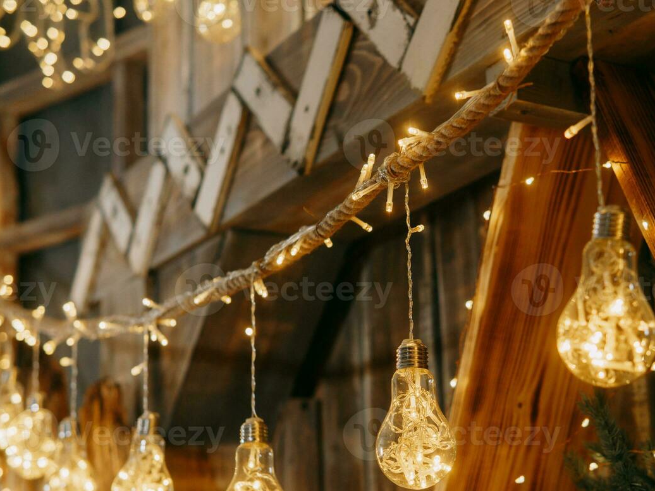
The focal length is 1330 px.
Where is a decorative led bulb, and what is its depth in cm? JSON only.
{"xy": [608, 310], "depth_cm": 111.1}
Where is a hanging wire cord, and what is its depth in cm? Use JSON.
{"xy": [252, 347], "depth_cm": 134.8}
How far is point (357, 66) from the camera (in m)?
1.400
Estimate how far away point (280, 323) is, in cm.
176.9
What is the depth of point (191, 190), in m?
1.728
